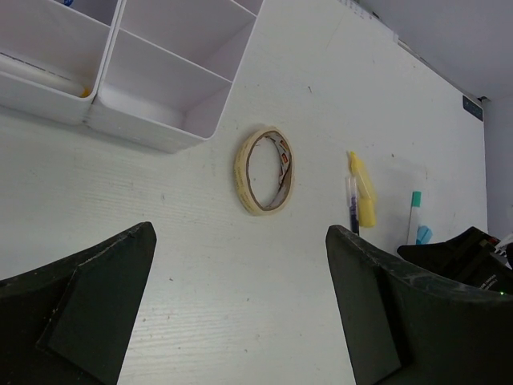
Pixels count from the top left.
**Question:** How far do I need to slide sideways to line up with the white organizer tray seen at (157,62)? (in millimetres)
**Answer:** That's 68 mm left.

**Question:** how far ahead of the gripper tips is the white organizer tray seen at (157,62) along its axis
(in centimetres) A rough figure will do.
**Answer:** 15 cm in the pointing direction.

